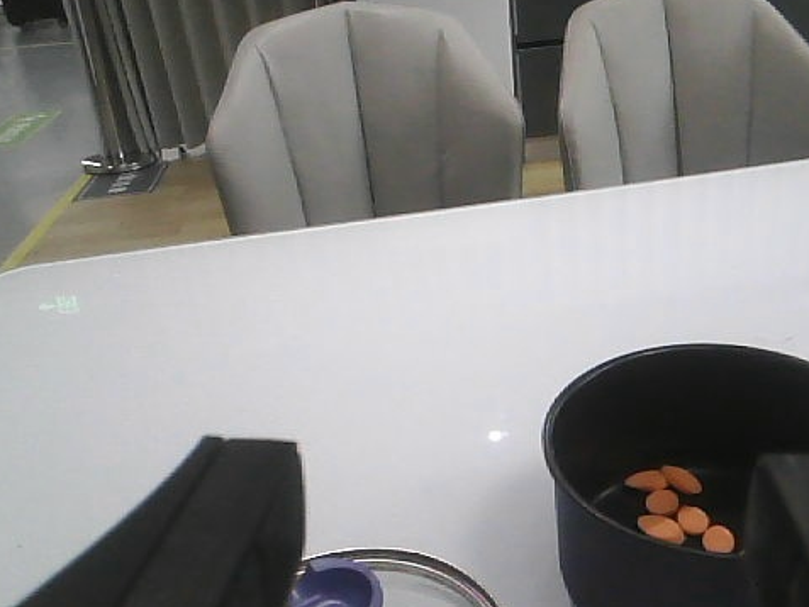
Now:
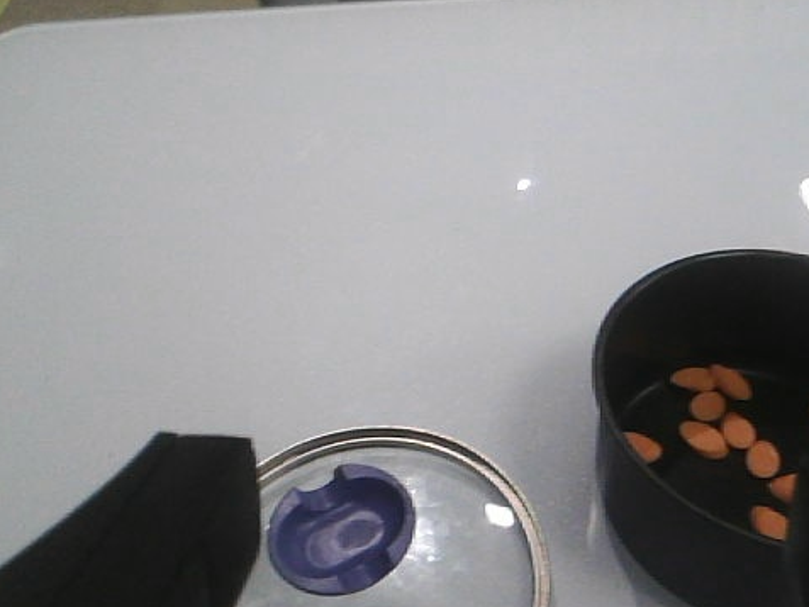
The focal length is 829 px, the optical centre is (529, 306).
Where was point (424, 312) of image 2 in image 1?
[391, 454]
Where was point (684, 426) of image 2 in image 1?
[641, 520]
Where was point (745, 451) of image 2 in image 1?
[701, 536]
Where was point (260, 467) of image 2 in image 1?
hidden
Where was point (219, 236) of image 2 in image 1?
[196, 411]
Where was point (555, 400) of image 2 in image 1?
[518, 514]
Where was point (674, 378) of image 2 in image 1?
[628, 481]
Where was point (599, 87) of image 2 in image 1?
[543, 268]
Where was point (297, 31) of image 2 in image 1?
[271, 250]
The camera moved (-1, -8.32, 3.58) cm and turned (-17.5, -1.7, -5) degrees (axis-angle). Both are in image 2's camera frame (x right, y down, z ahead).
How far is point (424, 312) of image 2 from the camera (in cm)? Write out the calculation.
Same point in image 1: (391, 454)
Lens distortion: small
With the camera's turn undone = (391, 454) rotated by (17.5, 1.7, 5) degrees = (416, 187)
Shift in y = 187 - 312 = -125 px
Pixels from centre = 187 - 306 = -119 px
Depth = (focal length * move down - pixels from centre * move ahead) / shift = (829 * (-8.32) - (-119) * 3.58) / (-125) = (-6897.28 - (-426.02)) / (-125) = -6471.26 / (-125) = 51.8 cm
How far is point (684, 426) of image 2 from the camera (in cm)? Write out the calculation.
Same point in image 1: (641, 520)
Lens distortion: small
With the camera's turn undone = (641, 520) rotated by (17.5, 1.7, 5) degrees = (655, 273)
Shift in y = 273 - 426 = -153 px
Pixels from centre = 273 - 306 = -33 px
Depth = (focal length * move down - pixels from centre * move ahead) / shift = (829 * (-8.32) - (-33) * 3.58) / (-153) = (-6897.28 - (-118.14)) / (-153) = -6779.14 / (-153) = 44.3 cm
